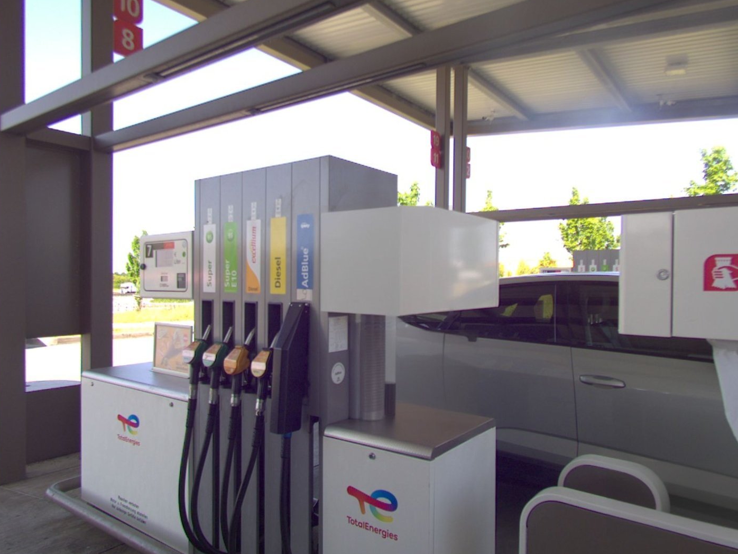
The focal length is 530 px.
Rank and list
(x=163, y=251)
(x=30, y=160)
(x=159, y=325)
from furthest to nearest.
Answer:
(x=30, y=160), (x=159, y=325), (x=163, y=251)

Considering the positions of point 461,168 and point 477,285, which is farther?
point 461,168

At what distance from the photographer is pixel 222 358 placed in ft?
35.3

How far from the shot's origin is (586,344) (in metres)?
3.03

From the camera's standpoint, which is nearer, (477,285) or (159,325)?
(477,285)

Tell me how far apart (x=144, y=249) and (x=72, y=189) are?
2.01 meters

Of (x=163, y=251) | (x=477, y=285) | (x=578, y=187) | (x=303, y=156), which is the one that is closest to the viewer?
(x=477, y=285)

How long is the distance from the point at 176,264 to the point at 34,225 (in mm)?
2201

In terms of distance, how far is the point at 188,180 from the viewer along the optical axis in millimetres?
2554

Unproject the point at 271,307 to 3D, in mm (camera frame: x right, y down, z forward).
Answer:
(-429, 132, 2304)

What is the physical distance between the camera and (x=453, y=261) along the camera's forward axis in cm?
186

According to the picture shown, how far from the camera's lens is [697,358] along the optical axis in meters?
2.67

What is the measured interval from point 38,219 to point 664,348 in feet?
14.8

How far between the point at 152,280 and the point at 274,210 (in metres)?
0.99

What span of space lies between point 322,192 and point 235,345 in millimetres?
11787

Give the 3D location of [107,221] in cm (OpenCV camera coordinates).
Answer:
(-225, -46, 444)

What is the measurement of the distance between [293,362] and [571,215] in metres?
5.69

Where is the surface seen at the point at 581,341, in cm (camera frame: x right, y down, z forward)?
(117, 34, 294)

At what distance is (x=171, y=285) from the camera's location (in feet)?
8.98

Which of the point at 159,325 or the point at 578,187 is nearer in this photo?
the point at 159,325

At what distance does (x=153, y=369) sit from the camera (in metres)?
9.45

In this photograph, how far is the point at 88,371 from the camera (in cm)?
924

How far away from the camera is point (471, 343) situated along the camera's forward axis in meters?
3.37
